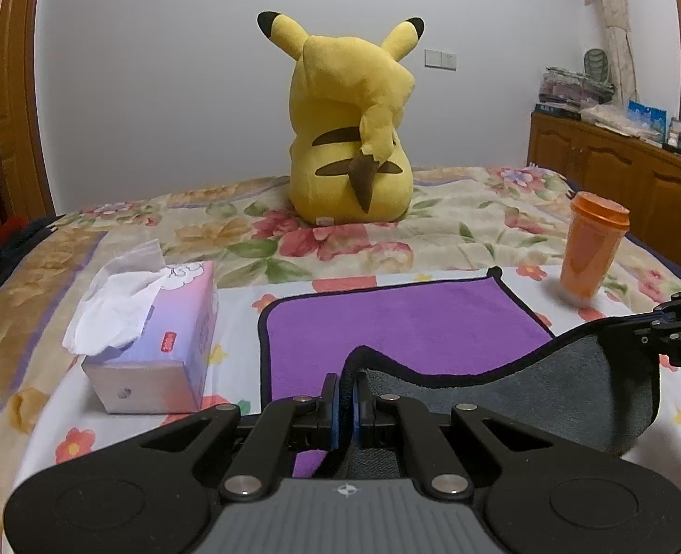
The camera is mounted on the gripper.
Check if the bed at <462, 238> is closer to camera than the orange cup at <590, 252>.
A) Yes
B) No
B
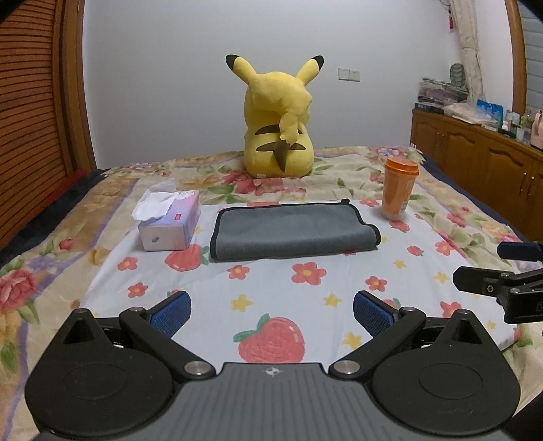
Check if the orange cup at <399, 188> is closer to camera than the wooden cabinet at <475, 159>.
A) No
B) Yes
B
